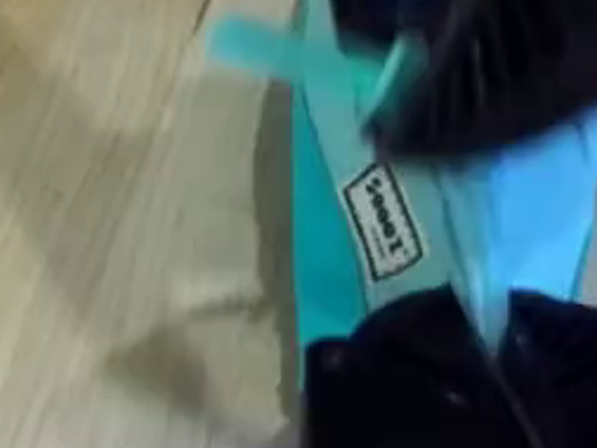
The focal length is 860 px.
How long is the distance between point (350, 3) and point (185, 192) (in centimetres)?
12.3

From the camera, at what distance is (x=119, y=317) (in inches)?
9.89

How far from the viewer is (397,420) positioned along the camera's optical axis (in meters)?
0.143

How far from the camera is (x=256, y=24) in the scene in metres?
0.324

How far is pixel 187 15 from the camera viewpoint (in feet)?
1.058

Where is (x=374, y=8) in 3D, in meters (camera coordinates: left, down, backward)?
(-0.015, -0.042, -0.168)

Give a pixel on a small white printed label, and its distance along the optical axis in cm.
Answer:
(378, 218), 20.7 cm

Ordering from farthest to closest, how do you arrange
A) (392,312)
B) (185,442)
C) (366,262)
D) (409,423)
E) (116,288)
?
(116,288) > (185,442) > (366,262) > (392,312) > (409,423)

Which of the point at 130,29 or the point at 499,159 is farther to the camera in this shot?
the point at 130,29

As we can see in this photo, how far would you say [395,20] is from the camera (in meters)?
0.166

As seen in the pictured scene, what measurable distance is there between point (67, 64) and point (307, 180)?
119mm

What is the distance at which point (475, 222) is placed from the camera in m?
0.182

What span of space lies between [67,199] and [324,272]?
0.096m

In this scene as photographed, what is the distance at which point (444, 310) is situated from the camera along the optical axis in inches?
6.69

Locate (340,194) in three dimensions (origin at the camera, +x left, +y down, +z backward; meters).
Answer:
(-0.011, -0.007, -0.217)

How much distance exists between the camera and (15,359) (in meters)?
0.239

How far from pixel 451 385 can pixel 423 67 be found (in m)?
0.059

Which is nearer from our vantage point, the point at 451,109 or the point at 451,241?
the point at 451,109
